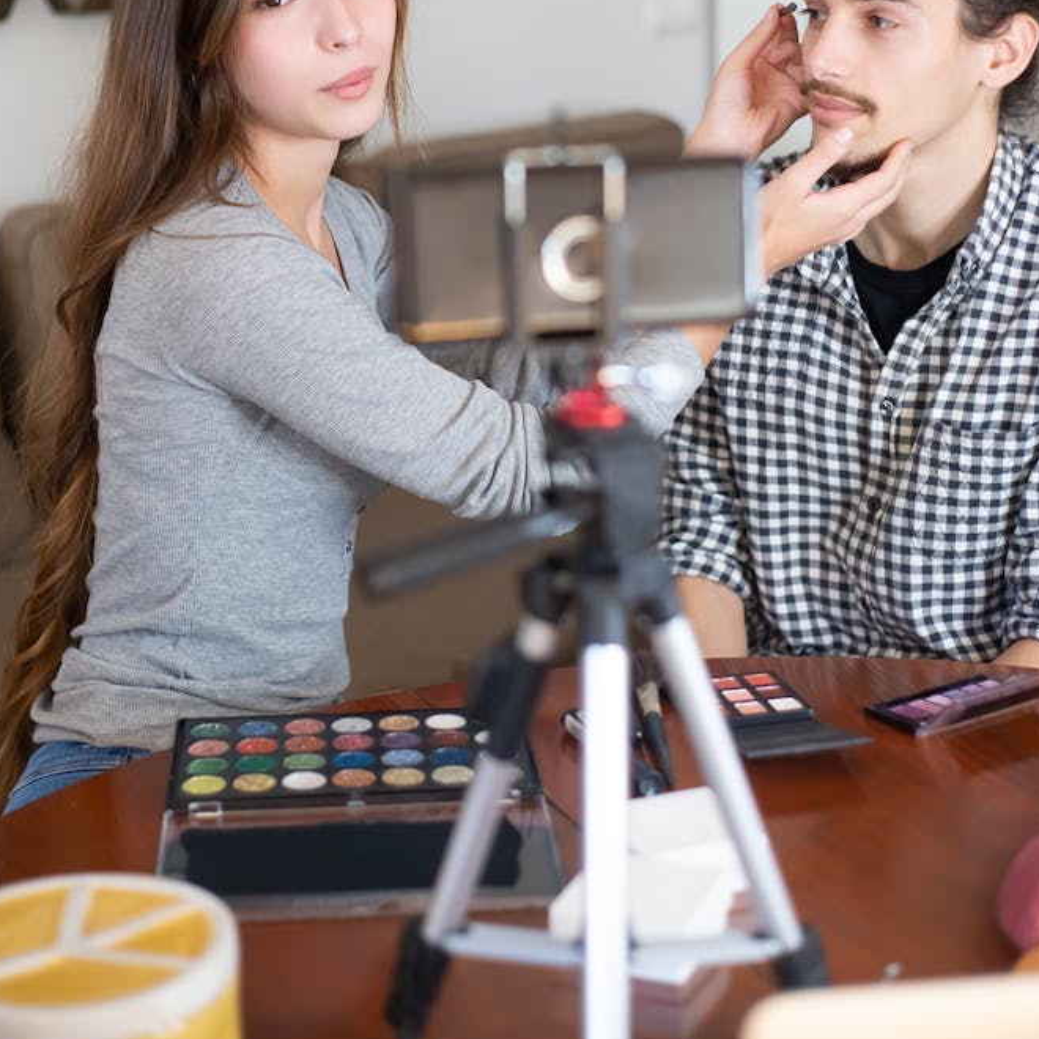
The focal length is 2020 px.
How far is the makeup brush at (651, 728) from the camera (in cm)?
124.0
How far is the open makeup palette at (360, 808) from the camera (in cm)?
114.6
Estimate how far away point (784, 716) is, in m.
1.264
